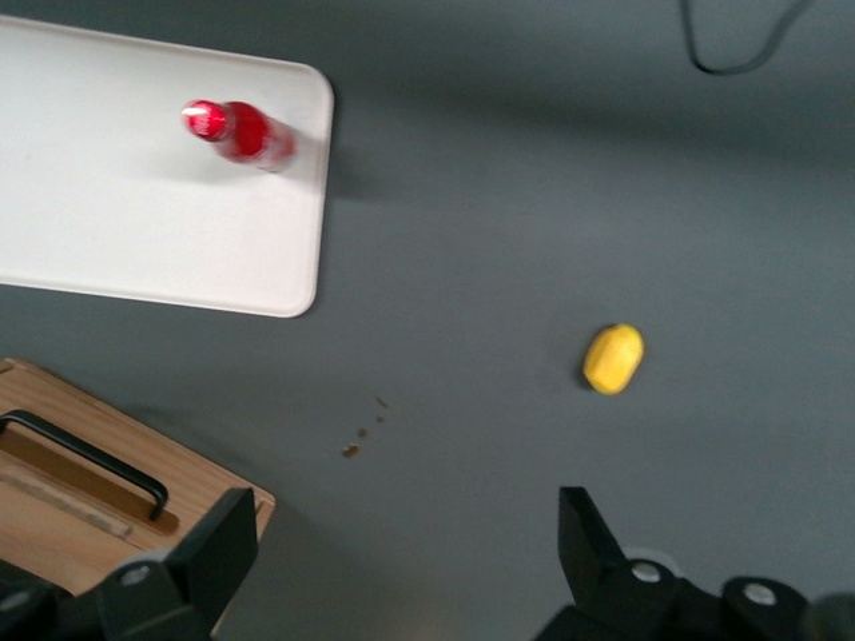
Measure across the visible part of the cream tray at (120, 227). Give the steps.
Actual size ~ 27.0 cm
Opposite edges: (141, 299), (171, 45)
Size in pixels = sqrt((171 - 141)**2 + (299 - 45)**2) = 256 px
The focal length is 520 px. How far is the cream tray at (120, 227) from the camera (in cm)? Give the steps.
Depth = focal length * actual size / size in pixels = 520 * 27.0 / 256 = 54.8 cm
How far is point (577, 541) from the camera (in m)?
0.112
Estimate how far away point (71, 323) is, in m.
0.577
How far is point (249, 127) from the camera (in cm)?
41.7
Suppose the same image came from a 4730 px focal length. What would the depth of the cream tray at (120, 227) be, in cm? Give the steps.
Depth = focal length * actual size / size in pixels = 4730 * 27.0 / 256 = 498.9 cm
